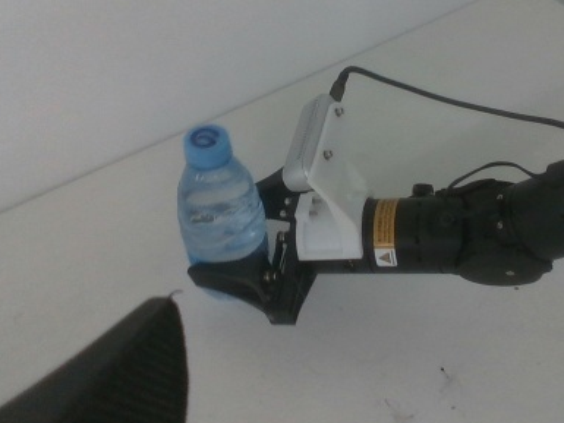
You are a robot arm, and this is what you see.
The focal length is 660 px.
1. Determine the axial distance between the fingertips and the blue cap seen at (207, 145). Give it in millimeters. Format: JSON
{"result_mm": 324}
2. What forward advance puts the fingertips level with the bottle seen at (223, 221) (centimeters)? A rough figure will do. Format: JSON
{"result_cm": 32}
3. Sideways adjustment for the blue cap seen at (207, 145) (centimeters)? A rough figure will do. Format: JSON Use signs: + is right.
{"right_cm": -11}
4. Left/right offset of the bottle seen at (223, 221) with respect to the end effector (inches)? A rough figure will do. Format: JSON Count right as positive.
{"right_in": -4}
